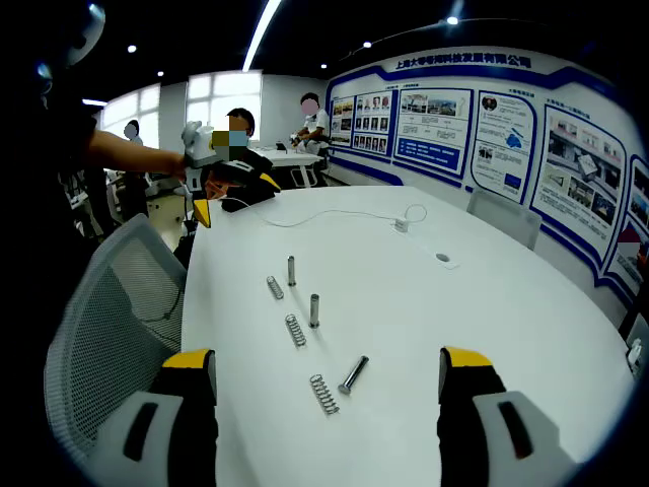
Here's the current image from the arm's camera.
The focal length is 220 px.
> Please tell me the depth of the spot at 381,305 as seen from the camera.
A: 35.4 centimeters
B: 16.6 centimeters
A
> In three-dimensional space, how far apart are the spot at 212,304 and the spot at 205,344?
A: 8.4 centimeters
B: 13.7 centimeters
C: 22.6 centimeters
A
> the depth at the spot at 212,304?
A: 61.9 centimeters
B: 32.0 centimeters
B
> Estimate, in the real 3D scene, the distance from the spot at 318,133 to the spot at 277,331.
A: 281.2 centimeters
B: 158.3 centimeters
C: 50.2 centimeters
D: 89.1 centimeters
A
